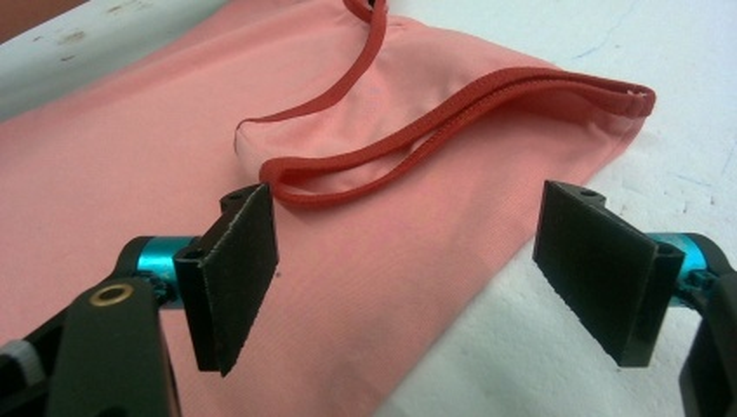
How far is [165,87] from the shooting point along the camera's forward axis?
0.855 ft

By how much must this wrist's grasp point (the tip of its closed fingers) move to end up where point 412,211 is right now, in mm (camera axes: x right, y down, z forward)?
(9, -5, 36)

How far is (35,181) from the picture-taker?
0.210 m

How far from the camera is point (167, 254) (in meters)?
0.072

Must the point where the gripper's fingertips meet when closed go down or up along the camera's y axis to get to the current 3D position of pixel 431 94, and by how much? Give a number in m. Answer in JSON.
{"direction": "up", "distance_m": 0.059}

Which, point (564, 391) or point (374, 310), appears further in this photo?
point (374, 310)

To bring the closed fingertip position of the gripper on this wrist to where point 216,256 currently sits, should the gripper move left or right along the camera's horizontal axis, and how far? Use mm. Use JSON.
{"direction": "left", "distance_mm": 36}

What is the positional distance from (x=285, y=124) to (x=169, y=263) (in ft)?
0.412

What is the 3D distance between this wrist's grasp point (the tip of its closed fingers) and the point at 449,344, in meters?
0.039

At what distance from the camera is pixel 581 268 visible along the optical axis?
80 millimetres

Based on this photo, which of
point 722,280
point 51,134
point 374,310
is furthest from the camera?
point 51,134

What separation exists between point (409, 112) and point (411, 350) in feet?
0.356

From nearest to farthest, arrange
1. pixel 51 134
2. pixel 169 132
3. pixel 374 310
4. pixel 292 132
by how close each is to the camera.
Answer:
pixel 374 310 → pixel 292 132 → pixel 169 132 → pixel 51 134

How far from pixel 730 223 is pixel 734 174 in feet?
0.082

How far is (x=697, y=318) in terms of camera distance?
0.096m

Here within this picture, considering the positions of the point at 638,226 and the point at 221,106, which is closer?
the point at 638,226

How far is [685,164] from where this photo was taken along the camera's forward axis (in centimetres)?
14.6

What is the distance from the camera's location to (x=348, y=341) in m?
0.115

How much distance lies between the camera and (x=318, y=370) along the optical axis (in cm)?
11.1

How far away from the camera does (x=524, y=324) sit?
11.5cm

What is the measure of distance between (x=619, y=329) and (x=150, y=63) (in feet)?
1.109

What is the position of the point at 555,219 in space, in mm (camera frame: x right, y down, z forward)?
(45, 3, 90)

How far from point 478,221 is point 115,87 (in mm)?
277

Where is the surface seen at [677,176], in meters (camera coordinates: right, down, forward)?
(0.118, -0.012, 0.144)

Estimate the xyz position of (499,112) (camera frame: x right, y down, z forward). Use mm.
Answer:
(59, -43, 168)

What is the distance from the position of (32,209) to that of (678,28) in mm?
358

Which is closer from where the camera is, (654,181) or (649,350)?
(649,350)
